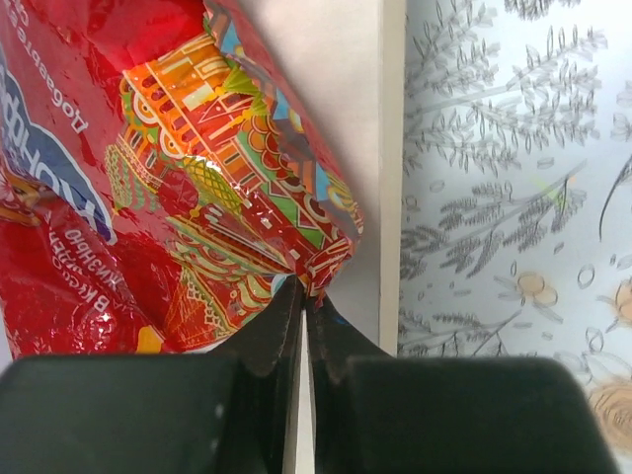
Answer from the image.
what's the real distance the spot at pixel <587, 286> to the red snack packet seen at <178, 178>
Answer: 0.167 m
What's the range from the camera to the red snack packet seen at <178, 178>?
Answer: 0.128 m
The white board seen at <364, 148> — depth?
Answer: 0.133 m
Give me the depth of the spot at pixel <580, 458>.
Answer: 0.028 m
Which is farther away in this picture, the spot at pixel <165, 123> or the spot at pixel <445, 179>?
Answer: the spot at pixel <445, 179>
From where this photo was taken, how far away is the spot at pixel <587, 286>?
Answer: 0.160 m
